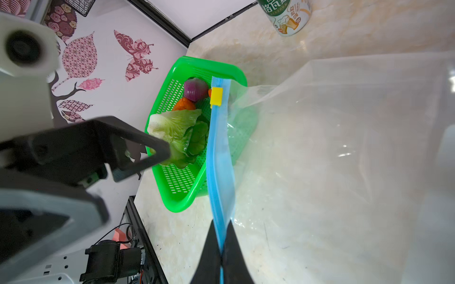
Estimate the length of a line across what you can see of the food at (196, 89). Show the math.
Real span ≈ 6.0 cm
Edges: (196, 78), (196, 101)
Apparent span = 101 − 78 = 23 px
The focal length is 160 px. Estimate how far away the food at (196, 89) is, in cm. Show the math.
Distance = focal length × real span / apparent span = 160 × 6.0 / 23 = 41.7 cm
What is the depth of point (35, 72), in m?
0.114
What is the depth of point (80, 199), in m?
0.077
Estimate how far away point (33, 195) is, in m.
0.074
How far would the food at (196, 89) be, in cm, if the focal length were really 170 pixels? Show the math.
Distance = focal length × real span / apparent span = 170 × 6.0 / 23 = 44.3 cm
